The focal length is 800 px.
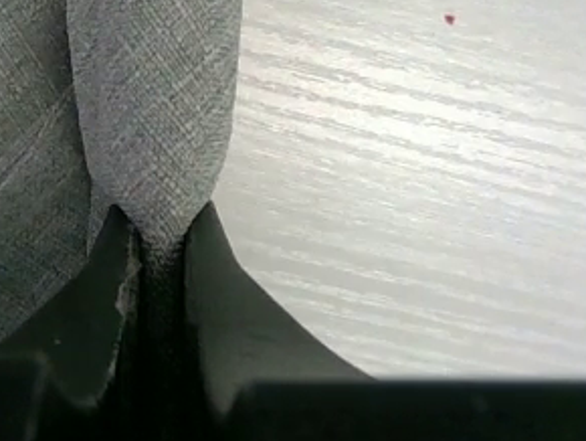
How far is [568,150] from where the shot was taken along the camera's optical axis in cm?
17.8

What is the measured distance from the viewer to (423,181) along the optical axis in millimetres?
172

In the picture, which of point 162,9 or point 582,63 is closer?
point 162,9

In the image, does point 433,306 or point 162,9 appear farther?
point 433,306

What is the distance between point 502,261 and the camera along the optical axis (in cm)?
17.6

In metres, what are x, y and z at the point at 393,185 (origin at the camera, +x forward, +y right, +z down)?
(0.170, 0.020, -0.008)

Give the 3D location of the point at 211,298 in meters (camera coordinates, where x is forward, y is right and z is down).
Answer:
(0.103, -0.011, 0.010)

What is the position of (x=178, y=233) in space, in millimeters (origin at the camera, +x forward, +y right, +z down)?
(130, -19, 2)

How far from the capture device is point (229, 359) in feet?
0.273

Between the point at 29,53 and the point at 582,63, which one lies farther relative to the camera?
the point at 582,63

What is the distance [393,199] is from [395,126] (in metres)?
0.015

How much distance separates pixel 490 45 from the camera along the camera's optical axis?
0.174m

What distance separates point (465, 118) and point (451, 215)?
0.021 metres

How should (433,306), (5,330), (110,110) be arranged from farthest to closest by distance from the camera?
1. (433,306)
2. (5,330)
3. (110,110)

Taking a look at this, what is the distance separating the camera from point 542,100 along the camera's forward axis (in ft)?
0.580

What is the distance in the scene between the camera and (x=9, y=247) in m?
0.151

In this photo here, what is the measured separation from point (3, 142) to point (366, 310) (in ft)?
0.267

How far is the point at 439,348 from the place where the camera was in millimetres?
173

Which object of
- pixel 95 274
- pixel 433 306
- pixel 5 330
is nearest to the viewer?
pixel 95 274

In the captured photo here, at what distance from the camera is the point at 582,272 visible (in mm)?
179

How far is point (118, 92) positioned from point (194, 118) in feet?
0.045

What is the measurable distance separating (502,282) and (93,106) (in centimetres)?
9.3
